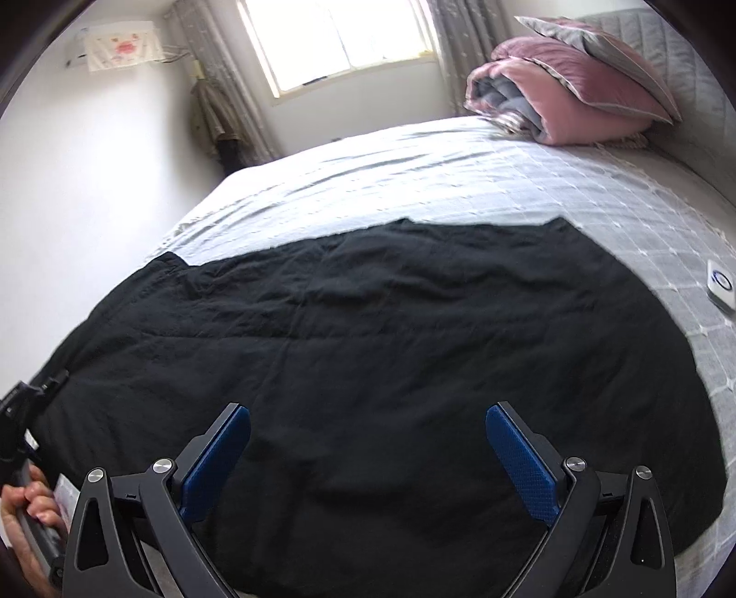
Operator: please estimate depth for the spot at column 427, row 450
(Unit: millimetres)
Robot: I'd say 159 millimetres.
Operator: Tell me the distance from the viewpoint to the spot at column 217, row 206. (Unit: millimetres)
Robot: I'd say 853 millimetres.
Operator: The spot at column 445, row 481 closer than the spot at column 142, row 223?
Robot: yes
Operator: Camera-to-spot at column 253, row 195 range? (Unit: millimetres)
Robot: About 772 millimetres.
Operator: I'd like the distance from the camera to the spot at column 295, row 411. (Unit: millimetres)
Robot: Roughly 200 millimetres from the viewpoint.
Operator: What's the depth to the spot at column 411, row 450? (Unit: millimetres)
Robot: The depth is 162 millimetres.
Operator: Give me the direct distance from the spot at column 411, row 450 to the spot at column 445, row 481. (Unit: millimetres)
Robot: Just about 29 millimetres.
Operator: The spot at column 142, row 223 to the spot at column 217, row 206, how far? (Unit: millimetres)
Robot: About 1105 millimetres, straight-line.
